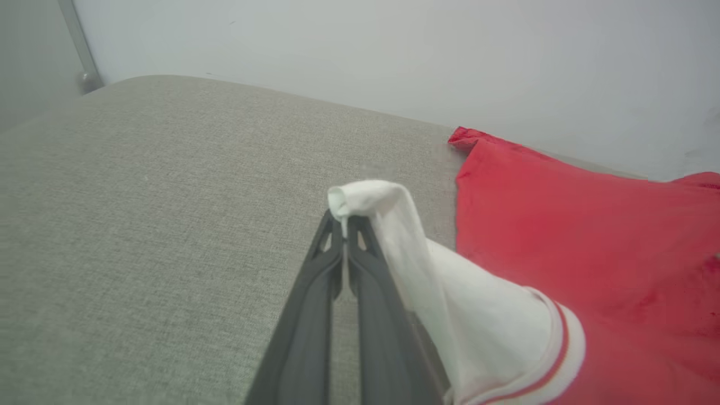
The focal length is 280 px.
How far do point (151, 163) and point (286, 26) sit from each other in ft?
1.34

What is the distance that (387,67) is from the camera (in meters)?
0.55

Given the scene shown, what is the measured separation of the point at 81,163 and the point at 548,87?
2.382ft

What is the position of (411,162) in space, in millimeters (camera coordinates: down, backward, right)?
(-34, -306, 59)

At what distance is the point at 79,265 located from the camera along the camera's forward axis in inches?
6.30

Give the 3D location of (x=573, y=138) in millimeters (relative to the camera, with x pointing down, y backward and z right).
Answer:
(-125, -607, 487)

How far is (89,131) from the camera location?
0.857 ft

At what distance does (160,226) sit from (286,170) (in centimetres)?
10.9

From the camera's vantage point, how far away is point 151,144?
10.09 inches

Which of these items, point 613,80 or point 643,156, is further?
point 643,156

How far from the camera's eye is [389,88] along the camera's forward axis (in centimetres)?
57.5

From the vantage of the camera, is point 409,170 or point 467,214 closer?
point 467,214

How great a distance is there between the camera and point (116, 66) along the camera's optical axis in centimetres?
59.5

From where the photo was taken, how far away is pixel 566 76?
530 millimetres

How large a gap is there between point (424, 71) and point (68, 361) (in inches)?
23.82

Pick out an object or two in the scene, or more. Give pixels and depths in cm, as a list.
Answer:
- pale wall [393,55]: 53.6 cm

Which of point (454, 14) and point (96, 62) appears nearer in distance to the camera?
point (454, 14)

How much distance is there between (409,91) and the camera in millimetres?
576
